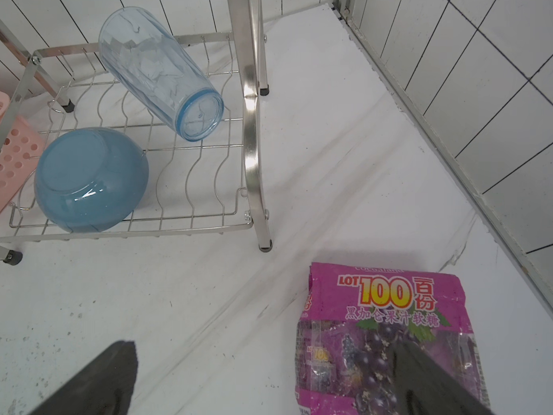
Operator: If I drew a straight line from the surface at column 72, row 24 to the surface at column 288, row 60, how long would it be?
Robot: ~34.7 cm
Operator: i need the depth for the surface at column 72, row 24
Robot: ~40.8 cm
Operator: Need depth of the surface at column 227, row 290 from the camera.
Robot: ~29.9 cm
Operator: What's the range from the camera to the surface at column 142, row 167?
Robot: ~28.3 cm
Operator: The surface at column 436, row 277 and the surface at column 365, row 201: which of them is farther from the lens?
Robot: the surface at column 365, row 201
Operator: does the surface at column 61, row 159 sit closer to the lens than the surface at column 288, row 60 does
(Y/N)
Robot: Y
